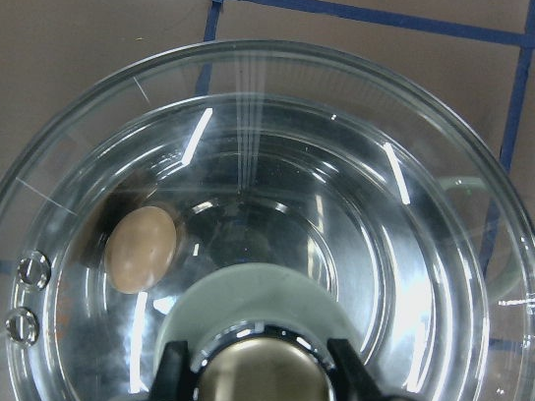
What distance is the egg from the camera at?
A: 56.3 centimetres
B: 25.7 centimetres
B
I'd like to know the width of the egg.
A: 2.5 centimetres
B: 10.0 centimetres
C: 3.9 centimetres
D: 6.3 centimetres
C
